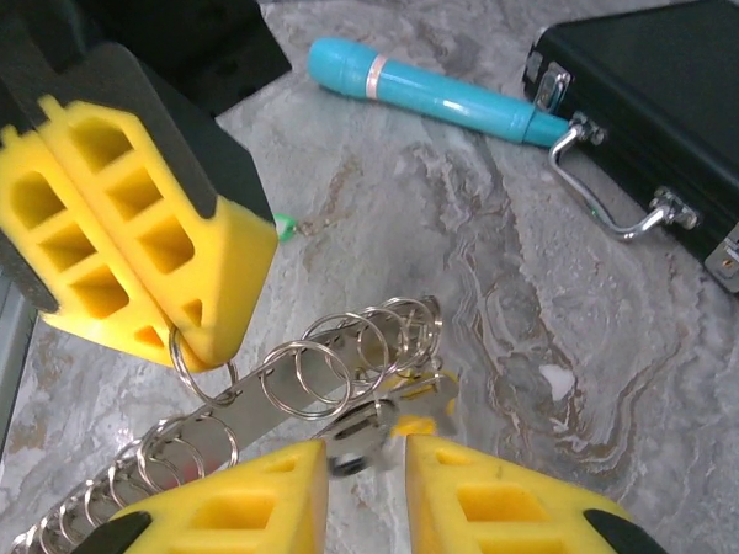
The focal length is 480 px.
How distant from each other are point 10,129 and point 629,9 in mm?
694

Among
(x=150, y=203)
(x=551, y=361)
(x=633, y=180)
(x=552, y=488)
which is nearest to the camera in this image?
(x=552, y=488)

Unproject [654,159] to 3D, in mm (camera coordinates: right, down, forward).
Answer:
(196, -81, 331)

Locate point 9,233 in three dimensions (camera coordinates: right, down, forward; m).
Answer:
(-0.078, -0.009, 0.102)

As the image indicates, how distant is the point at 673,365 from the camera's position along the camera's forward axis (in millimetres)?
277

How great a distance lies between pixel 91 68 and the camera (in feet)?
0.31

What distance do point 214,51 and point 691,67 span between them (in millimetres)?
385

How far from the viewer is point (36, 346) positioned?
27.2cm

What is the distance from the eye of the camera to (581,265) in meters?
0.32

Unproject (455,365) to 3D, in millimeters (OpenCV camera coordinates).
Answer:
(48, 50, 273)

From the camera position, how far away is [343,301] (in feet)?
0.98

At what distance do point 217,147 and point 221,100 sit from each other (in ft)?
0.13

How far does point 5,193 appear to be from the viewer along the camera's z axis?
100mm

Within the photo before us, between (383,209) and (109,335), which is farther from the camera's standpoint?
(383,209)

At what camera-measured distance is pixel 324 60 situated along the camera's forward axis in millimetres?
418

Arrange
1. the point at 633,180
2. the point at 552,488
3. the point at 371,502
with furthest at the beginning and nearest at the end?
1. the point at 633,180
2. the point at 371,502
3. the point at 552,488

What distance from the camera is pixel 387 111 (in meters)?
0.43

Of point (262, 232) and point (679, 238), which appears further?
point (679, 238)

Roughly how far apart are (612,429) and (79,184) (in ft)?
0.86

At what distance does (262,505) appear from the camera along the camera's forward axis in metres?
0.07

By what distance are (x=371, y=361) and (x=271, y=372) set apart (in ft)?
0.08

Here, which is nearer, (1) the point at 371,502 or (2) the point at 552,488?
(2) the point at 552,488

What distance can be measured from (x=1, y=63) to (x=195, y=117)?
0.124 ft
